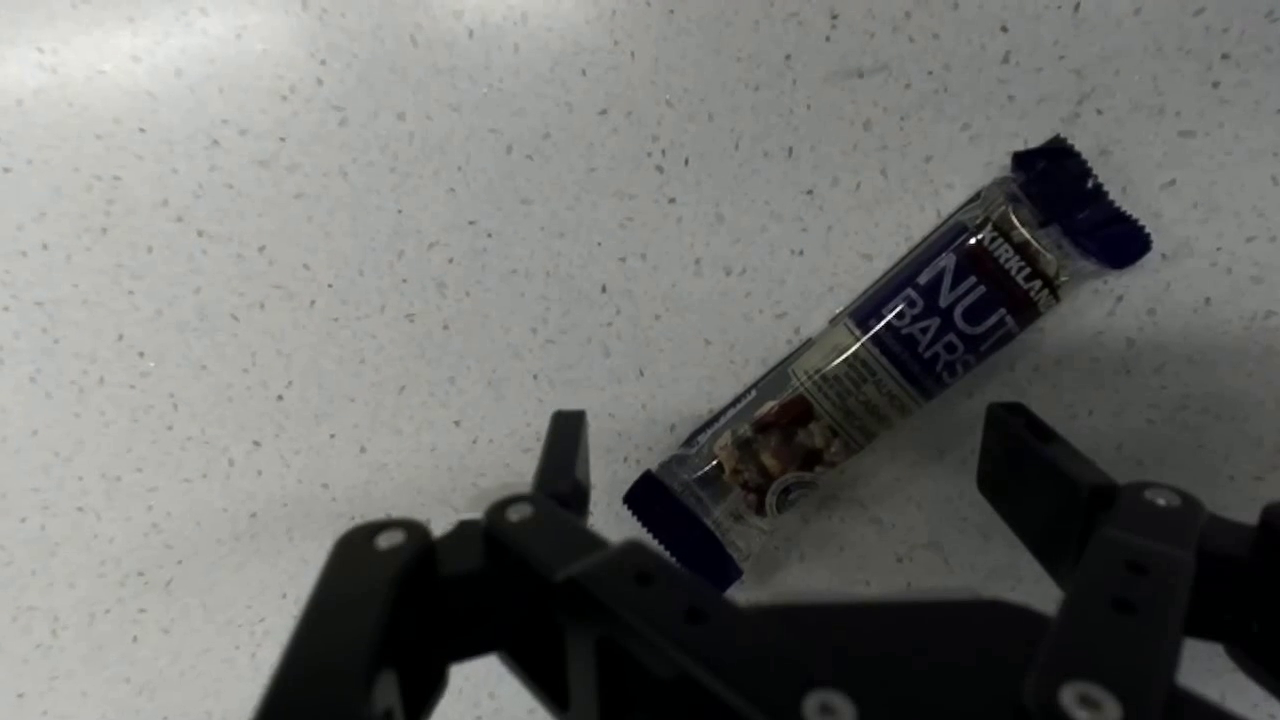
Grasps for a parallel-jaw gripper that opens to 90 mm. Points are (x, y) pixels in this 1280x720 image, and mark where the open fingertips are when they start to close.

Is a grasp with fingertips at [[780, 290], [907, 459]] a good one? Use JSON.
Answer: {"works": true}

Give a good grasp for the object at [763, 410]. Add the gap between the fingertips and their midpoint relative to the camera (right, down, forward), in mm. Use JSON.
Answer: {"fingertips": [[793, 303], [916, 436]], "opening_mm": 56, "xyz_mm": [63, 6, 220]}

